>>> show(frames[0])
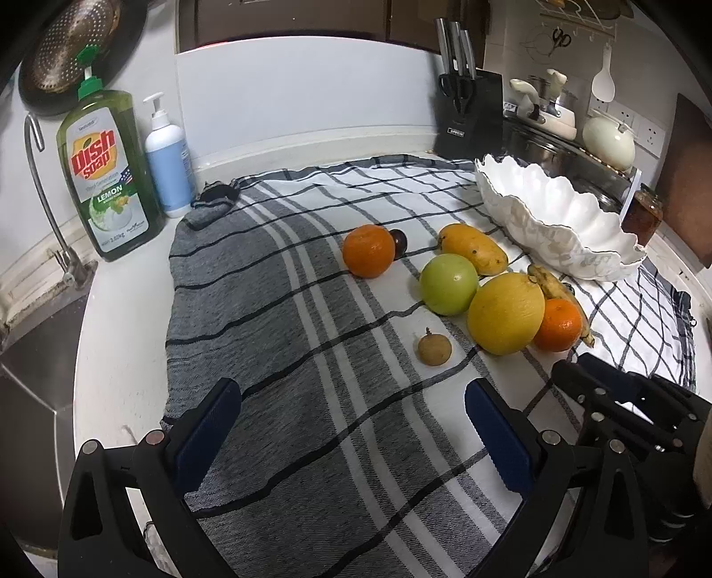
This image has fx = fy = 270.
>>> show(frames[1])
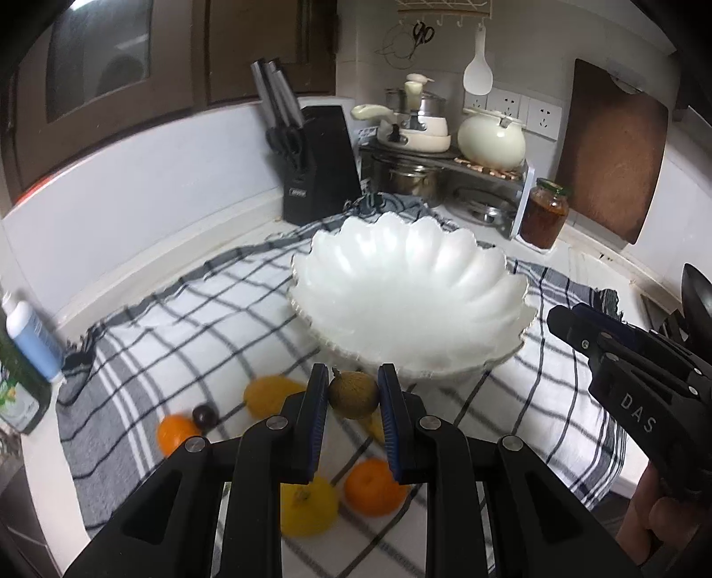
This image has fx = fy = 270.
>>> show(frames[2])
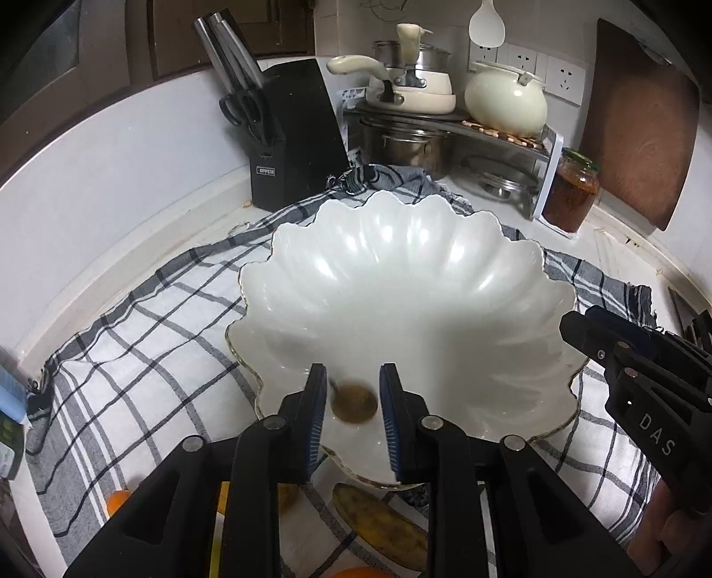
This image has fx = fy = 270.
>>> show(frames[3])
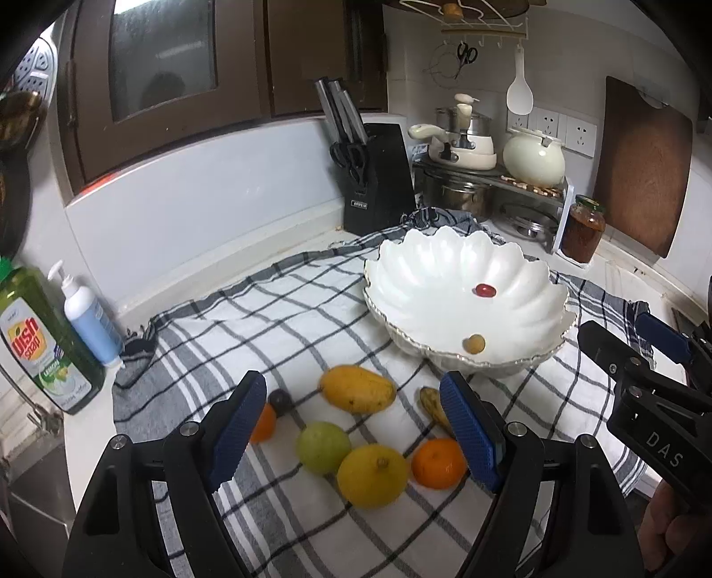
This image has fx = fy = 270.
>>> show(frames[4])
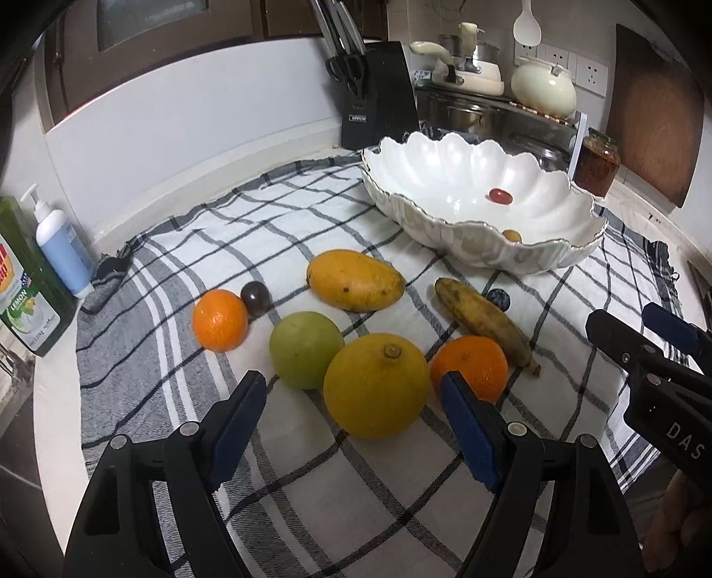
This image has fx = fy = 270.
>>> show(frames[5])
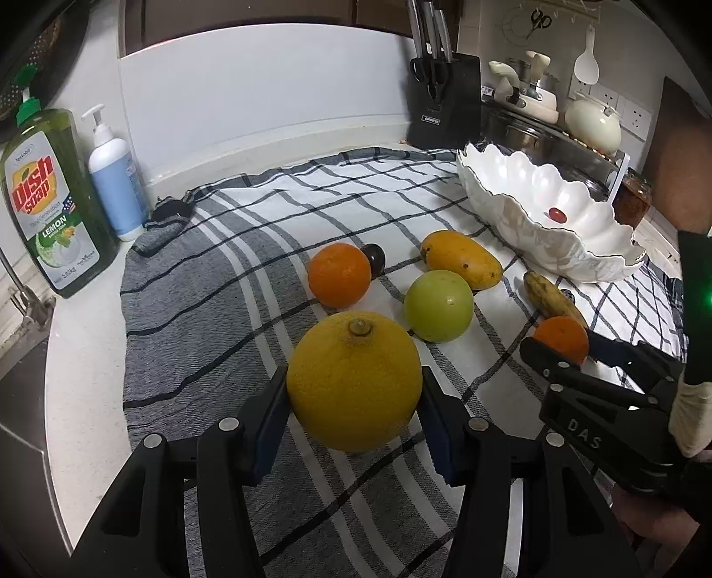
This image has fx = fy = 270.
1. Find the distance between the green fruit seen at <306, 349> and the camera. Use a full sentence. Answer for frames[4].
The camera sees the green fruit seen at <306, 349> at a depth of 15.4 cm.
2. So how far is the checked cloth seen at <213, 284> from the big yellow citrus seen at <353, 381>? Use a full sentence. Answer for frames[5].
The estimated distance from the big yellow citrus seen at <353, 381> to the checked cloth seen at <213, 284> is 18.4 cm.
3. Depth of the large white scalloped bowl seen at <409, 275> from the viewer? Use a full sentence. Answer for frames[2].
The distance between the lens and the large white scalloped bowl seen at <409, 275> is 29.2 cm.
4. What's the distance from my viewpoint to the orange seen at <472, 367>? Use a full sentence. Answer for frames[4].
The photo places the orange seen at <472, 367> at a depth of 14.0 cm.
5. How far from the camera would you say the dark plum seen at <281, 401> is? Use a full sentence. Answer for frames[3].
In camera coordinates, the dark plum seen at <281, 401> has a depth of 25.7 cm.
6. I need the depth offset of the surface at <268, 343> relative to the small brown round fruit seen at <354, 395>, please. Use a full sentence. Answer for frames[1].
Along the optical axis, the surface at <268, 343> is offset behind the small brown round fruit seen at <354, 395> by 19.8 cm.
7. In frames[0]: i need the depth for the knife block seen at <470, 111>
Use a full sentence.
The distance from the camera to the knife block seen at <470, 111> is 42.1 cm.
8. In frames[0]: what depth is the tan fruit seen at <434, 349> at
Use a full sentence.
Seen from the camera, the tan fruit seen at <434, 349> lies at a depth of 17.6 cm.
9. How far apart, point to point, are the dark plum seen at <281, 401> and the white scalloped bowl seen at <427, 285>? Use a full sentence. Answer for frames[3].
The vector from the dark plum seen at <281, 401> to the white scalloped bowl seen at <427, 285> has a length of 27.5 cm.
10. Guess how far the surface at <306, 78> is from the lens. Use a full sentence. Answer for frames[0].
From the lens, the surface at <306, 78> is about 33.9 cm away.
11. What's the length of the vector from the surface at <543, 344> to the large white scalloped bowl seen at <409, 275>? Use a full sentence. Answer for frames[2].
As the crow flies, the surface at <543, 344> to the large white scalloped bowl seen at <409, 275> is 15.7 cm.
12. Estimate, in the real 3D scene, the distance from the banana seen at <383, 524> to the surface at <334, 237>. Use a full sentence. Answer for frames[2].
A string stretched from the banana seen at <383, 524> to the surface at <334, 237> would measure 25.5 cm.
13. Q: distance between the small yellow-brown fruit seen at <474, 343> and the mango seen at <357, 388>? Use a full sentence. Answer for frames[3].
The small yellow-brown fruit seen at <474, 343> and the mango seen at <357, 388> sit about 15.5 cm from each other.
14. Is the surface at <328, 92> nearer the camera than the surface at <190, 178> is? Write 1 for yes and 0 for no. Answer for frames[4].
0
